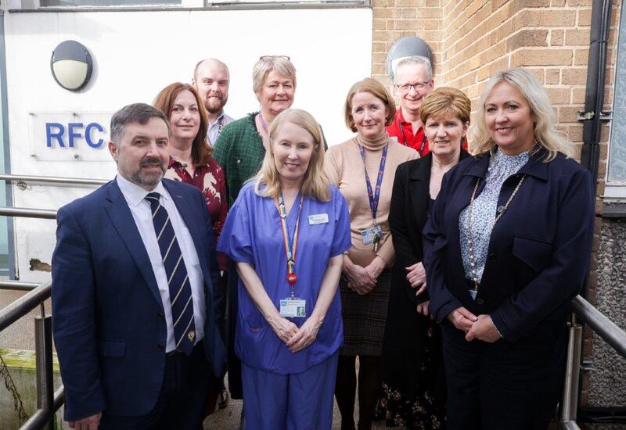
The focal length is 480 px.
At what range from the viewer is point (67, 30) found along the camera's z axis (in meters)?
5.24

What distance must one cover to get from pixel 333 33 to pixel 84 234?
159 inches

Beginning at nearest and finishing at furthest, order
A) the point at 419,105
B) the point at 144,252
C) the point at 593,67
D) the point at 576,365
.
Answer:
1. the point at 144,252
2. the point at 576,365
3. the point at 593,67
4. the point at 419,105

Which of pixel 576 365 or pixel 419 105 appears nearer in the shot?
pixel 576 365

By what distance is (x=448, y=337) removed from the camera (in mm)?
2066

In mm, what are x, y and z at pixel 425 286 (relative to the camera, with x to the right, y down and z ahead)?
(553, 353, 2375)

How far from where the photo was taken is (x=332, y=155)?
2.71 m

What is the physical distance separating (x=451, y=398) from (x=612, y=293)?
1650 mm

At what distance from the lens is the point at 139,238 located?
171cm

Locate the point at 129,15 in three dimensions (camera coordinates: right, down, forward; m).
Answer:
(-1.97, -2.15, 5.18)

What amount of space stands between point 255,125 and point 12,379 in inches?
97.0

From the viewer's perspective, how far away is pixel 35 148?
5.47 meters

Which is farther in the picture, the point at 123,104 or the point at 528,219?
the point at 123,104

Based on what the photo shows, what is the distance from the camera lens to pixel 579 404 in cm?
305

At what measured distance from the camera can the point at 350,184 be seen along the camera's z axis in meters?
2.61

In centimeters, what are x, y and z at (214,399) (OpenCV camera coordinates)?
(-57, 106, 279)

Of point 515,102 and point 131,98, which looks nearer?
point 515,102

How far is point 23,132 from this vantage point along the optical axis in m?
5.49

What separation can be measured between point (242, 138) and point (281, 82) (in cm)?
39

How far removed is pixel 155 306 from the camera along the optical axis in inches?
68.1

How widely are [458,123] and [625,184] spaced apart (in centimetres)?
143

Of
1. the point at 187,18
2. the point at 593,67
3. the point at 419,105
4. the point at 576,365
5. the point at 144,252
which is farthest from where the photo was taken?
the point at 187,18

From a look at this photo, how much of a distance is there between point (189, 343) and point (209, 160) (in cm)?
105
